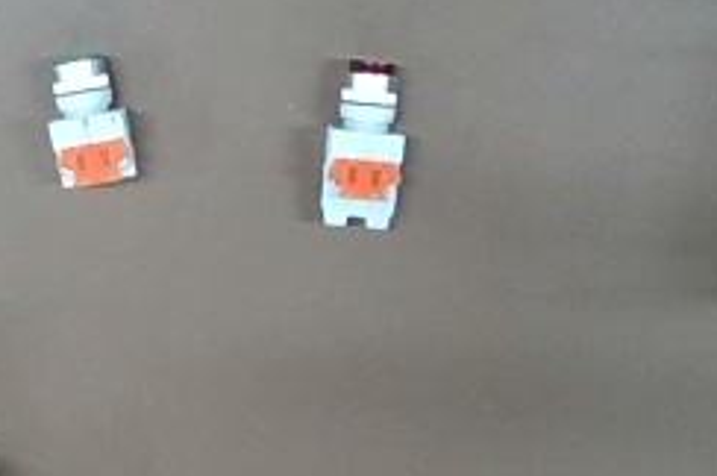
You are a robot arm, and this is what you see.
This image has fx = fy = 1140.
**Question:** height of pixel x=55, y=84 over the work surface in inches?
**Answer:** Around 0.8 inches.

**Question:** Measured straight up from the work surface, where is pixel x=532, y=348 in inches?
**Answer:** Around 0.0 inches.

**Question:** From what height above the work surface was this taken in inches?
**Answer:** Around 23.3 inches.

